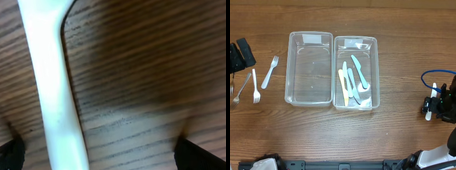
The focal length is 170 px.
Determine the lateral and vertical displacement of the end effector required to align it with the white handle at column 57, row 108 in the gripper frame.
Move 1.8 cm to the left and 2.9 cm up.
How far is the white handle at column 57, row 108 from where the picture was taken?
The camera is 7.8 cm from the white handle at column 57, row 108.
